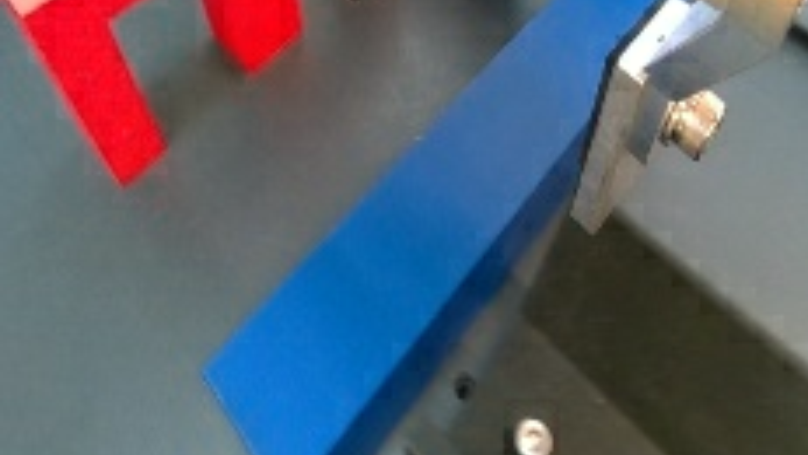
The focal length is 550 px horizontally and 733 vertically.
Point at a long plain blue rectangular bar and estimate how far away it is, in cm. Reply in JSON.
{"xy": [334, 358], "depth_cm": 14.7}
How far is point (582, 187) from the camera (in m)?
0.14
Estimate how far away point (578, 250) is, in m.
0.17
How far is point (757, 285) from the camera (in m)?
0.20
